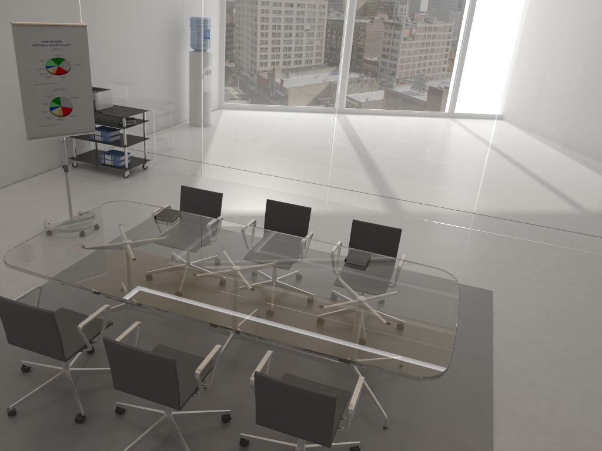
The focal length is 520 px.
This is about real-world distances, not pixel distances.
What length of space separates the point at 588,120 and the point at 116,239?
4.99m

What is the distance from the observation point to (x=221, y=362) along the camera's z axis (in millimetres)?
3821

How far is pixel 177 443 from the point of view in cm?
312

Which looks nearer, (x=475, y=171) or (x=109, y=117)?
(x=475, y=171)

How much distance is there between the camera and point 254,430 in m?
3.26

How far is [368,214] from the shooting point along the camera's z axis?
668 centimetres

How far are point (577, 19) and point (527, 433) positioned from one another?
4.20 m

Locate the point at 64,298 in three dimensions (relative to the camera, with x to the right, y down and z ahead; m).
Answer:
(-2.01, 0.62, 4.42)

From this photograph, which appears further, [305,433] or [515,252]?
[515,252]

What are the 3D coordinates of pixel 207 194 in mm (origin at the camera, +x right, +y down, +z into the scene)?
(-853, -283, 4775)

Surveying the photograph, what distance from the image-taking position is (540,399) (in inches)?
147

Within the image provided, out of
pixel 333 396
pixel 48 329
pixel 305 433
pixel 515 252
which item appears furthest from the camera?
pixel 515 252

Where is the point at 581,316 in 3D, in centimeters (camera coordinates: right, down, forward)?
(259, 84, 482)

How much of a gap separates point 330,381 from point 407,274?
0.95 meters

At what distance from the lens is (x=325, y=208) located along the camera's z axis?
22.2 feet

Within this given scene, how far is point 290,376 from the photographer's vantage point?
3120 millimetres

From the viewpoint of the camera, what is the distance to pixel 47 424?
125 inches

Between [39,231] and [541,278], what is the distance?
5.30m

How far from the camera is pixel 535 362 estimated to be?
163 inches

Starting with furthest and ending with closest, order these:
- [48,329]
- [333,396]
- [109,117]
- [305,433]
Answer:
1. [109,117]
2. [48,329]
3. [305,433]
4. [333,396]

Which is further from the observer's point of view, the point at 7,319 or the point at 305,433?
the point at 7,319

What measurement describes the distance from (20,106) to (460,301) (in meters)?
5.72

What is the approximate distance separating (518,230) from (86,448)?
524 centimetres
